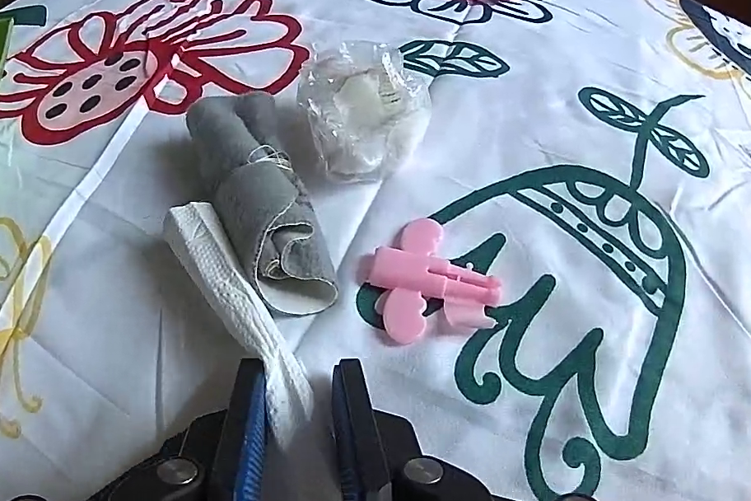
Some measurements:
Kindly provide the distance between the folded white paper towel strip at [232, 280] and the rolled grey cloth at [261, 198]. Measure in centimetres. Tell me briefly. About 2.5 cm.
the rolled grey cloth, width
Measure in centimetres. Tell me briefly. I'd say 2.6 cm.
In this picture, how far from the camera is the rolled grey cloth? Measure in centimetres. Tell me briefly. The rolled grey cloth sits about 14.3 cm away.
